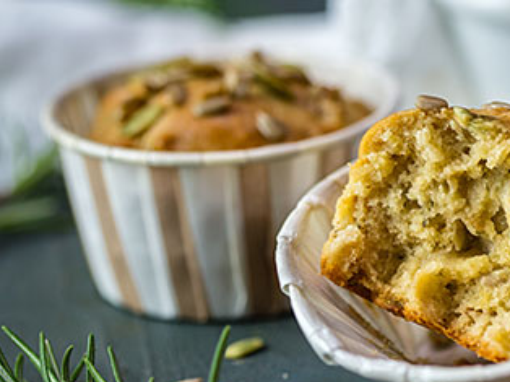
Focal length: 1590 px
Q: Quick one: how much further out is point (83,38) than the striped paper baking cup at (197,204)?
A) 0.21 meters B) 0.11 meters
A: B
Q: please estimate depth for the muffin at (497,230)
A) 0.94 meters B) 0.13 meters C) 0.49 meters D) 0.25 meters
A: D
Q: Let me know the depth of point (246,82).
A) 0.05 meters B) 0.10 meters C) 0.17 meters D) 0.31 meters
A: D
Q: how far is the striped paper baking cup at (197,204) from the muffin at (497,230) in real life
A) 0.04 meters B) 0.07 meters C) 0.02 meters D) 0.03 meters
A: B
Q: How far away does point (483,18) sit from the point where this was shot?
A) 0.15 meters B) 0.23 meters C) 0.35 meters
A: C
Q: Find the real distance, not the image one, between point (483,18) and point (143,252).
A) 0.09 meters B) 0.02 meters C) 0.05 meters
A: A
